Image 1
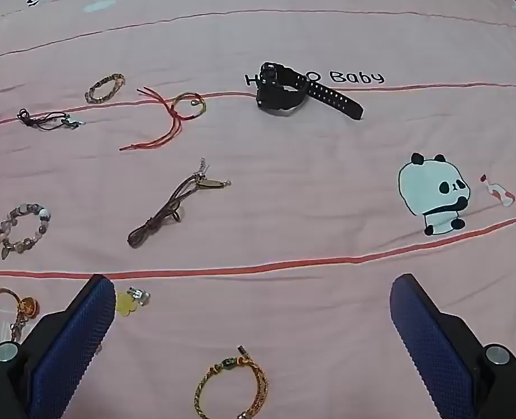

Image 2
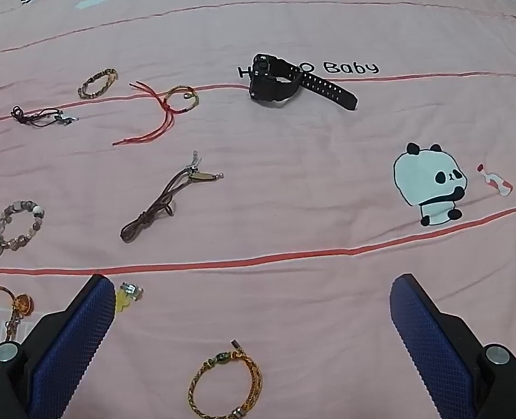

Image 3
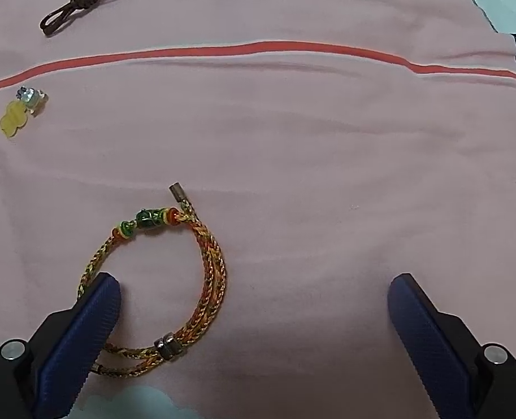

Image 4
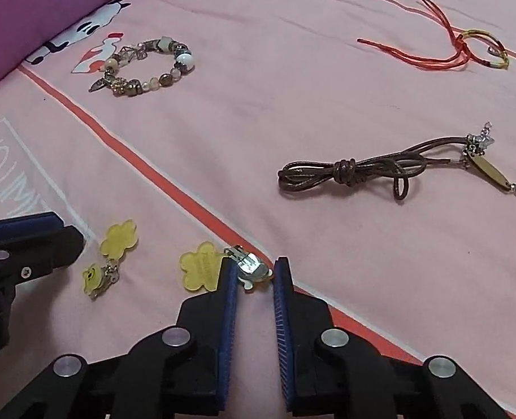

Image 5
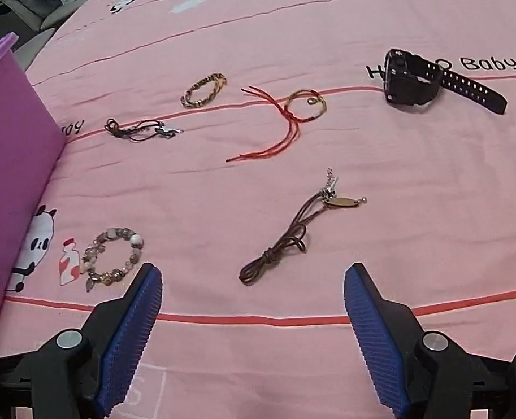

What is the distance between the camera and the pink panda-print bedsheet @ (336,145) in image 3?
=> Roughly 13.2 centimeters from the viewpoint.
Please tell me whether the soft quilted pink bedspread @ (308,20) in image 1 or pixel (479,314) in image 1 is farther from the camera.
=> The soft quilted pink bedspread @ (308,20) in image 1.
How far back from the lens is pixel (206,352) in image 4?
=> Close to 7.5 centimeters.
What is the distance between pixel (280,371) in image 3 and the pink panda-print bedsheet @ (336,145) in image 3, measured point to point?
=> About 8.7 centimeters, straight-line.
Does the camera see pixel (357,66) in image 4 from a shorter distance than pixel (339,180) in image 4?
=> nope
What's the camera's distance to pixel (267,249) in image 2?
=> Roughly 29.6 centimeters.
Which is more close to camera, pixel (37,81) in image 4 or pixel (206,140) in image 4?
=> Pixel (206,140) in image 4 sits closer.
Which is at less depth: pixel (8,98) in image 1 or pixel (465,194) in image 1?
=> Pixel (465,194) in image 1 is nearer the lens.
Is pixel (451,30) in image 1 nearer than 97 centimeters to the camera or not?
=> yep
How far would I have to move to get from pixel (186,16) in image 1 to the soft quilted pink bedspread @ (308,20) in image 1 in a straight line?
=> Around 22.4 centimeters, point to point.
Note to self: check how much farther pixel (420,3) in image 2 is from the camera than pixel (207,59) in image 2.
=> The gap is 12.9 centimeters.
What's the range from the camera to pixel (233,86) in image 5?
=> I'd estimate 40.8 centimeters.
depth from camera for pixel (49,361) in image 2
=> Somewhere near 6.8 centimeters.
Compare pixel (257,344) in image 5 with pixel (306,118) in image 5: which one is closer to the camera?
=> Pixel (257,344) in image 5 is closest.
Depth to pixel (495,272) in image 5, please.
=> Depth: 20.2 centimeters.
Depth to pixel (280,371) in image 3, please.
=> The depth is 11.1 centimeters.
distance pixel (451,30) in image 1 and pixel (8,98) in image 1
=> Close to 84.0 centimeters.
